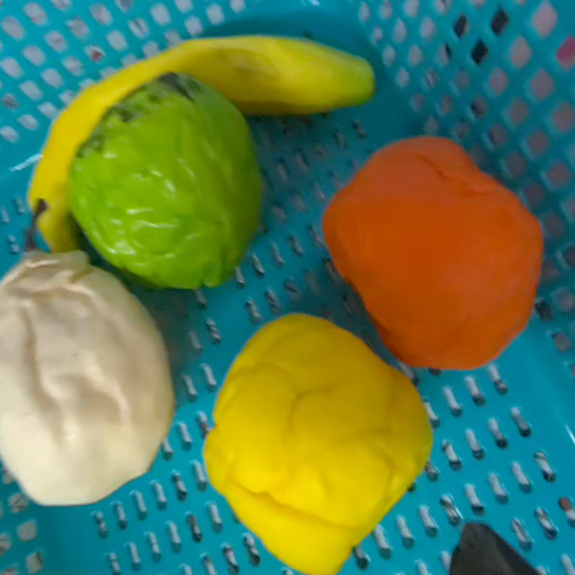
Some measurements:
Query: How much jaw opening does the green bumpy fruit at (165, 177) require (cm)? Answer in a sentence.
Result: In reality, the green bumpy fruit at (165, 177) is 6.4 cm wide.
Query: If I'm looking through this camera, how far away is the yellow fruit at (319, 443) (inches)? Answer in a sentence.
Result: The depth of the yellow fruit at (319, 443) is 6.1 in.
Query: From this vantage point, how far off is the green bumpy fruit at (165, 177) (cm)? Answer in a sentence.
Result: The green bumpy fruit at (165, 177) appears at a camera distance of 17.9 cm.
